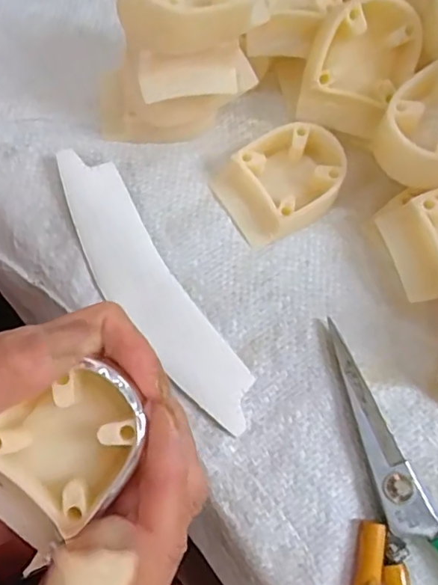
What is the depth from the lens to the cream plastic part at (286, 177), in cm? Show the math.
Opposite edges: (230, 216), (340, 143)
Actual size parallel to the image plane: about 6.7 cm
Size in pixels = sqrt((340 - 230)^2 + (216 - 143)^2) = 132 px
Focal length: about 550 px
Depth = focal length * actual size / size in pixels = 550 * 6.7 / 132 = 27.9 cm
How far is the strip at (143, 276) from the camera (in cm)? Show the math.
Opposite edges: (57, 153), (242, 434)
Actual size parallel to the image plane: about 16.3 cm
Size in pixels = sqrt((242 - 57)^2 + (434 - 153)^2) = 336 px
Depth = focal length * actual size / size in pixels = 550 * 16.3 / 336 = 26.7 cm
